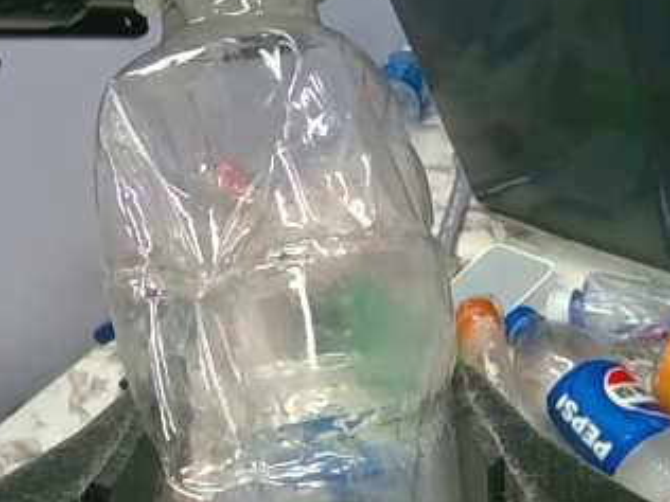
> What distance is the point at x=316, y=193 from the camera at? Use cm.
11.5 centimeters.
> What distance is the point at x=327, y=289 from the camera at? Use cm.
11.2 centimeters.
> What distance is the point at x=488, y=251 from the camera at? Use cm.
69.1 centimeters.
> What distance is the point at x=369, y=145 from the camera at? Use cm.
12.1 centimeters.
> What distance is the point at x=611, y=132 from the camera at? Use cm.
55.5 centimeters.
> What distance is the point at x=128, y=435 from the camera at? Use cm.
11.0 centimeters.
